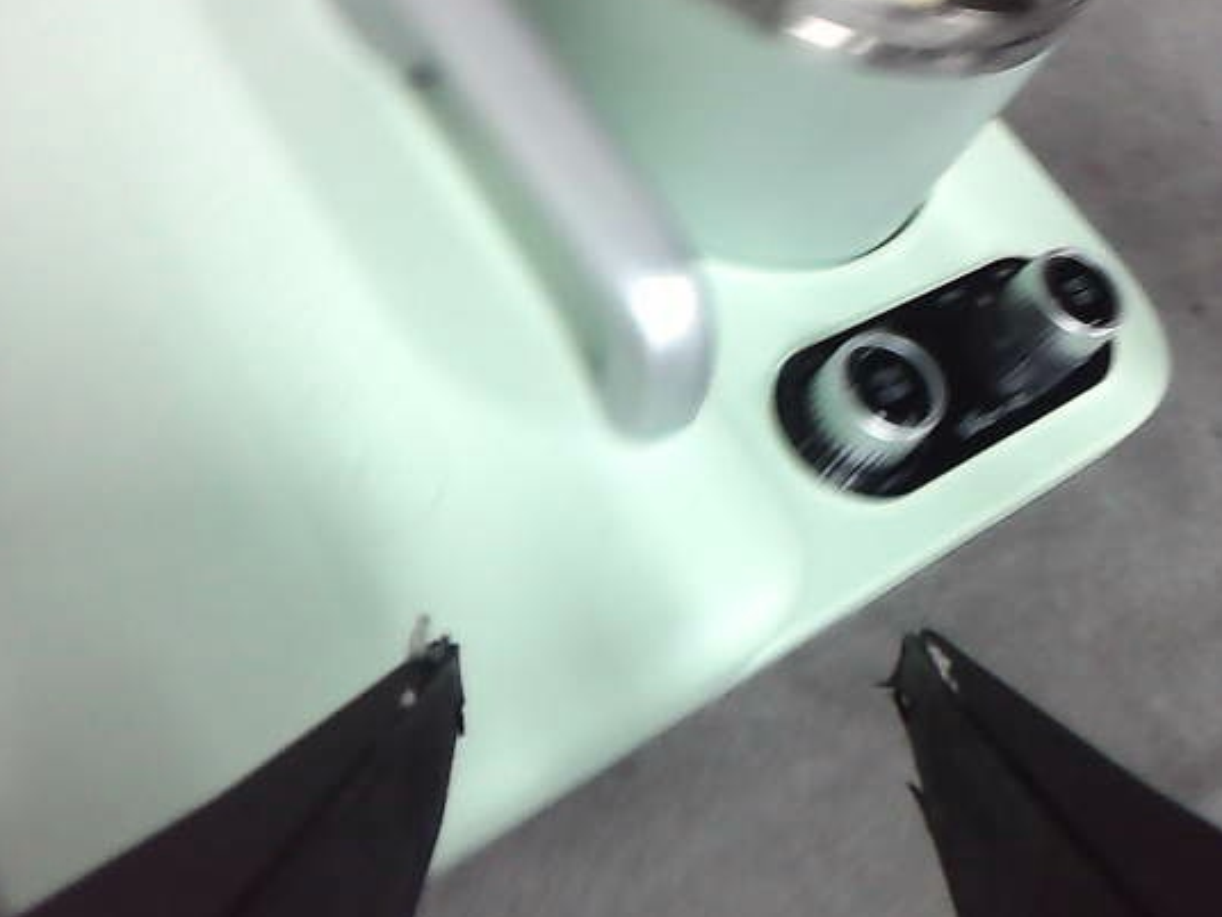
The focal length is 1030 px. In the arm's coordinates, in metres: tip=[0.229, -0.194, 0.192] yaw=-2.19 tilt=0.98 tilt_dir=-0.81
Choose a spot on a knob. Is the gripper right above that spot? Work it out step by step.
Knob: pixel (878, 395)
Where the gripper would land: (504, 909)
Offset right in the image ~ 0.077 m
Offset up in the image ~ 0.115 m
Image right, in the arm's axes = (cos(yaw), sin(yaw)) = (cos(-2.19), sin(-2.19)) = (-0.580, -0.814)
Image up, in the arm's axes = (-sin(yaw), cos(yaw)) = (0.814, -0.580)
Move = offset right * image right + offset up * image up = 0.077 * (-0.580, -0.814) + 0.115 * (0.814, -0.580) = (0.049, -0.129) m
Target = tip + move = (0.229, -0.194) + (0.049, -0.129) = (0.278, -0.323) m
Length of the move = sqrt(0.049**2 + (-0.129)**2) = 0.138 m
Lined up (within 0.02 m)? 0.138 >= 0.02, so no
